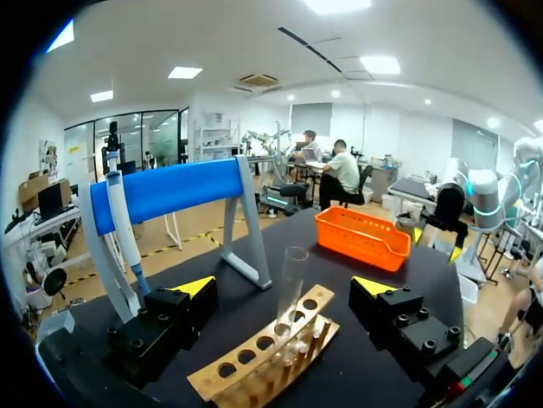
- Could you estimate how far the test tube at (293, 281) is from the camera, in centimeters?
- ~15.6 centimeters
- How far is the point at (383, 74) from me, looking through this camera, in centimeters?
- ~227.6 centimeters
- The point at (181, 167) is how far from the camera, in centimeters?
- ~25.5 centimeters
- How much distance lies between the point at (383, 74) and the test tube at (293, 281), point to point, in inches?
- ~151.4 inches
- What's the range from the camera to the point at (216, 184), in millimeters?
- ~298 millimeters
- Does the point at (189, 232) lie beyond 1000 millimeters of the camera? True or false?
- True
